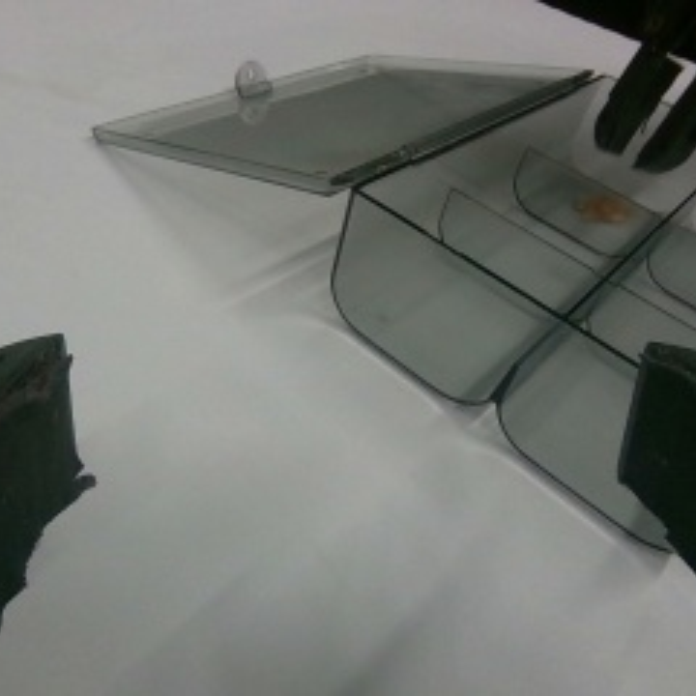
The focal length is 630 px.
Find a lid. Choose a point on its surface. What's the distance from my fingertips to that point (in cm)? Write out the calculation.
Where the fingertips would meet: pixel (343, 390), depth: about 11.4 cm
Lid: pixel (308, 131), depth: about 28.1 cm
Ahead = object depth - fingertip depth = 28.1 - 11.4 = 16.7 cm
Right of the fingertips: about -0.1 cm
Down from the fingertips: about -10.4 cm
Distance = sqrt(ahead^2 + right^2 + down^2) = sqrt(16.7^2 + (-0.1)^2 + (-10.4)^2) = 19.7 cm
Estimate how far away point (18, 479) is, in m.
0.08
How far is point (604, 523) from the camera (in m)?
0.16
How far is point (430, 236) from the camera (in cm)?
15.8
